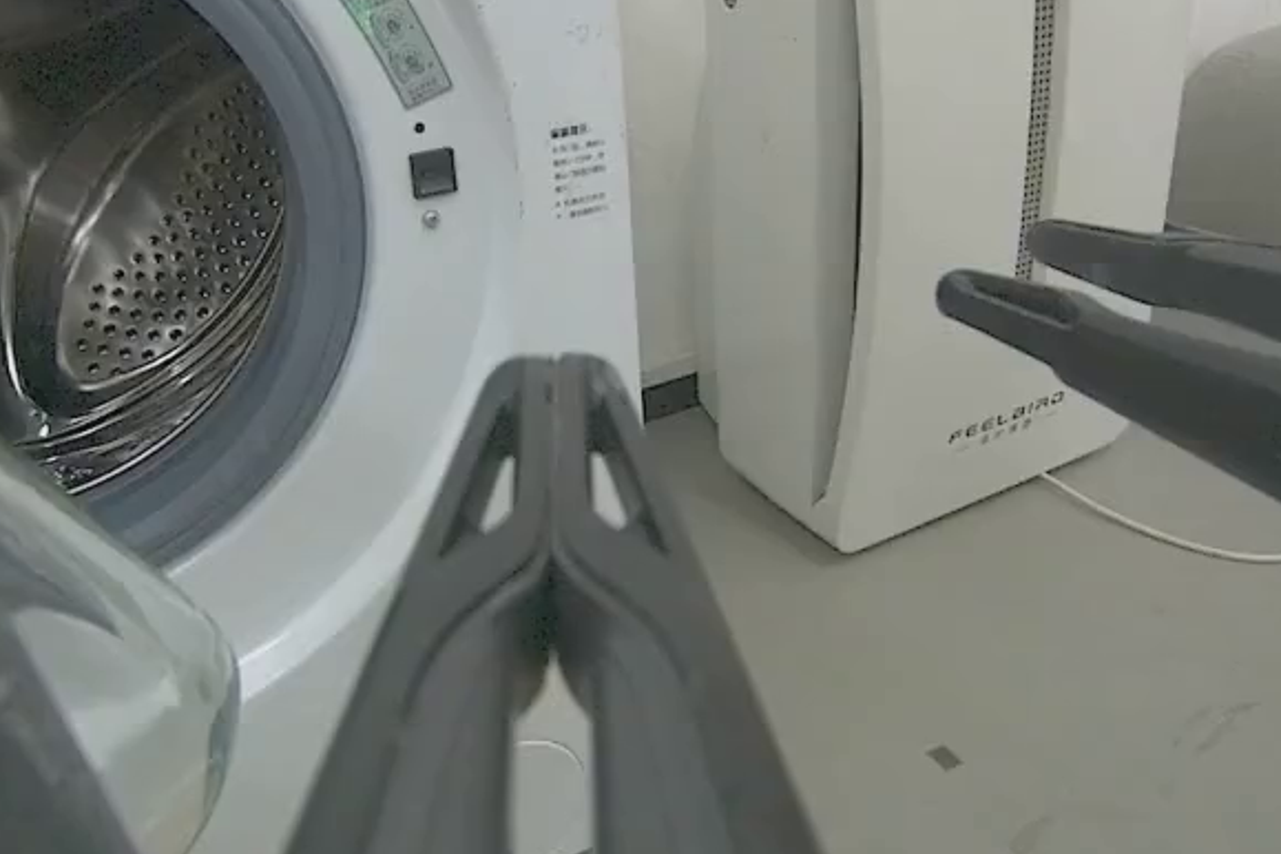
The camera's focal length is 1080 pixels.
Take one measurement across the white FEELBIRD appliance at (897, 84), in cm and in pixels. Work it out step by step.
Physical size ~ 41.3 cm
Endpoints: (704, 84), (1182, 84)
Size in the image = 1182 - 704 = 478 px
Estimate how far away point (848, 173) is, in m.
0.85
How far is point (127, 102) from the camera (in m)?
0.78
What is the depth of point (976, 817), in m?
0.72
